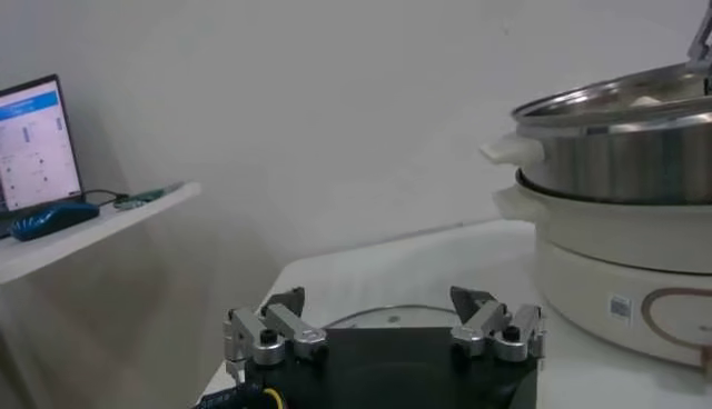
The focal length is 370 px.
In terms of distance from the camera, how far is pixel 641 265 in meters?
0.283

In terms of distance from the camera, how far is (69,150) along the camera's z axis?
0.677 m

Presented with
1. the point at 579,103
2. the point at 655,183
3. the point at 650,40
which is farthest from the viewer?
the point at 650,40

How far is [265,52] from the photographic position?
66.4 centimetres

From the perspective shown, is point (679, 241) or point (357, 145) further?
point (357, 145)

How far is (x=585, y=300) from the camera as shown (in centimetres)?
33.4

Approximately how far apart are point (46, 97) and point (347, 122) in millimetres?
567

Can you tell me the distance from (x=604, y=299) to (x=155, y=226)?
81.1 centimetres

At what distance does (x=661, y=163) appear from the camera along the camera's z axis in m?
0.247

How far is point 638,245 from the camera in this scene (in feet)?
0.914

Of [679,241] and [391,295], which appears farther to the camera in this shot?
[391,295]

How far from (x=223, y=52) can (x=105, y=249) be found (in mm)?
522

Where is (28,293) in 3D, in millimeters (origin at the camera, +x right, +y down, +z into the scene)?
(-807, 209, 881)

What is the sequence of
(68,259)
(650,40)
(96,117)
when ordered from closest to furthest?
(650,40)
(96,117)
(68,259)

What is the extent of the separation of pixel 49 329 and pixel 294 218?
71.7 cm

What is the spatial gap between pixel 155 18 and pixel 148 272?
0.531 m

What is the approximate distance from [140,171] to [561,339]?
794 mm

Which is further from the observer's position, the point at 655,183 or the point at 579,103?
the point at 579,103

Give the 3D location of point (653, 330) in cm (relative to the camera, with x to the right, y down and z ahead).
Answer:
(23.5, 9.8, 28.8)

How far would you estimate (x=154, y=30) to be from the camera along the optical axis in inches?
26.59

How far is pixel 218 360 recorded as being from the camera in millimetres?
863

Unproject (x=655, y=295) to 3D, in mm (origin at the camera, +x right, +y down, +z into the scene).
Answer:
(230, 68, 280)

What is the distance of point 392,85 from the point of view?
2.145ft
